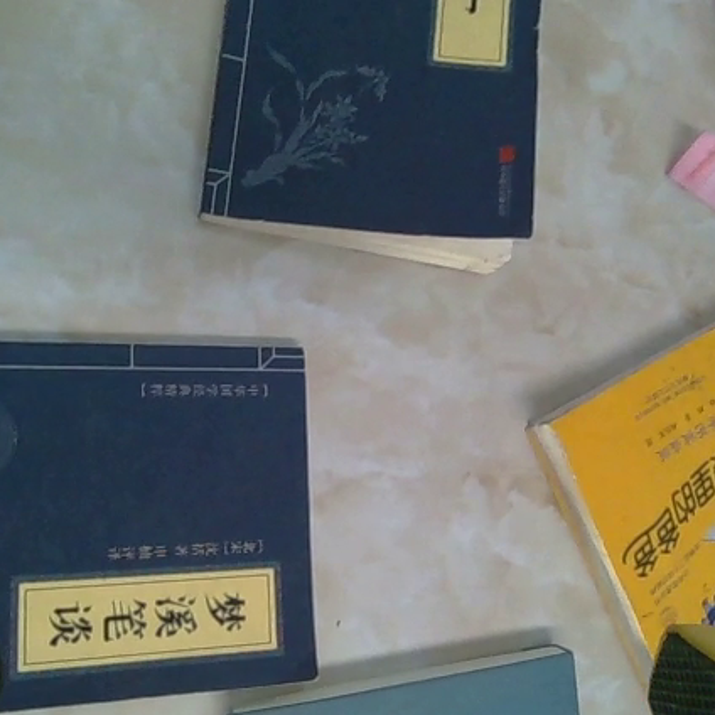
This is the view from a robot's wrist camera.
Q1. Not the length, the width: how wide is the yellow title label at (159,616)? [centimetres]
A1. 3cm.

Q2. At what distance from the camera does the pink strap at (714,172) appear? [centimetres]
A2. 33cm.

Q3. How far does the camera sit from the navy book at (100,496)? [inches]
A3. 10in.

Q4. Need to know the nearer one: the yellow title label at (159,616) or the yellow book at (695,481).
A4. The yellow title label.

